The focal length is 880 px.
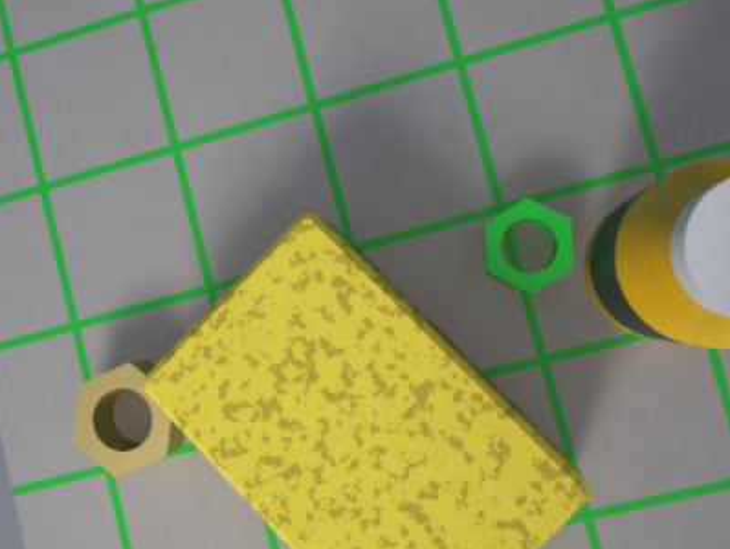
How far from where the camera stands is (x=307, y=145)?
29.5cm

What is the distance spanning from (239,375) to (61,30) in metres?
0.145

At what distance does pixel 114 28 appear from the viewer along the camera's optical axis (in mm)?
304

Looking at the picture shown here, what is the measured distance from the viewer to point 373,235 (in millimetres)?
292

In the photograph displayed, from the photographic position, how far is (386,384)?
249mm

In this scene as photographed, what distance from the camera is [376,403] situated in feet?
0.817

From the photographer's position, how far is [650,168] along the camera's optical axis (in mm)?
283

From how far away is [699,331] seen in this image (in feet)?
0.678

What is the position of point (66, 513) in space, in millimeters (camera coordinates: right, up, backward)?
(-102, -82, -300)

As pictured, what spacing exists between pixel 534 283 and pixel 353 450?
0.248ft

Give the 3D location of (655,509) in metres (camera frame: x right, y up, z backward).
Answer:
(0.089, -0.072, -0.279)

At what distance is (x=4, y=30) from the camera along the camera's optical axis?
1.013 feet
